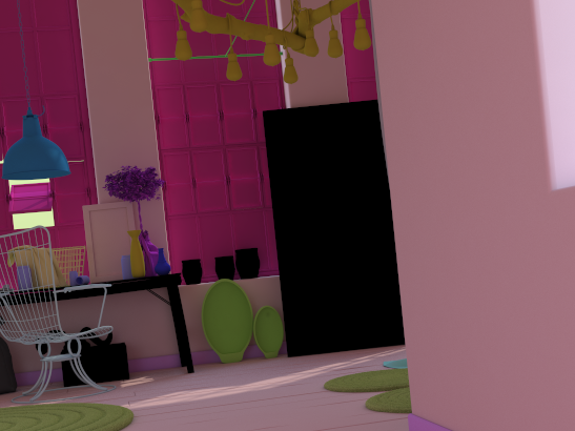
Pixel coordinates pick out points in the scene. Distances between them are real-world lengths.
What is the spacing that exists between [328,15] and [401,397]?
104 inches

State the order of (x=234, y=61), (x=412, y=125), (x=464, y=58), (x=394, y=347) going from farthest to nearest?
1. (x=394, y=347)
2. (x=234, y=61)
3. (x=412, y=125)
4. (x=464, y=58)

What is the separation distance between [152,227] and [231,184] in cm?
86

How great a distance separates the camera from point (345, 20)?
352 inches

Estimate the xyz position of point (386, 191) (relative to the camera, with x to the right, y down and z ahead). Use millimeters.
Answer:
(882, -208, 8326)

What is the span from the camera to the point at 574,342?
2.49 m

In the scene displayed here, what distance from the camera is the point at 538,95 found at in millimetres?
2593

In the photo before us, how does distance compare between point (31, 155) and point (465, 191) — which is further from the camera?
point (31, 155)

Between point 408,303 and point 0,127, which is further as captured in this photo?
point 0,127

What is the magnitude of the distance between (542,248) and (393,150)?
4.31 ft

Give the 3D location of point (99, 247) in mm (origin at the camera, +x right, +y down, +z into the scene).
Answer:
(-1611, 279, 8038)

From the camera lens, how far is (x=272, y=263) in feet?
28.3

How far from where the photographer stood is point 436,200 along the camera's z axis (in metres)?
3.42

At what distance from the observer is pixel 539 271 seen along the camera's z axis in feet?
8.73

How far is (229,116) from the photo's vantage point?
8.64m

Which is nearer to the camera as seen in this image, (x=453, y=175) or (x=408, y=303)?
(x=453, y=175)

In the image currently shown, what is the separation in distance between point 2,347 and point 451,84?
5.31 m

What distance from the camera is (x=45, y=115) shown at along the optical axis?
27.3ft

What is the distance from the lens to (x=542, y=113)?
258cm

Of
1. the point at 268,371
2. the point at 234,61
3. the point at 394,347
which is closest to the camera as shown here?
the point at 234,61

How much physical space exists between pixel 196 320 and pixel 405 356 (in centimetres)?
206

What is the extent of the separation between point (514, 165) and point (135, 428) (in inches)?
117

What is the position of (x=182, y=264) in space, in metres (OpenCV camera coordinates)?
(-0.93, 0.44, 8.32)
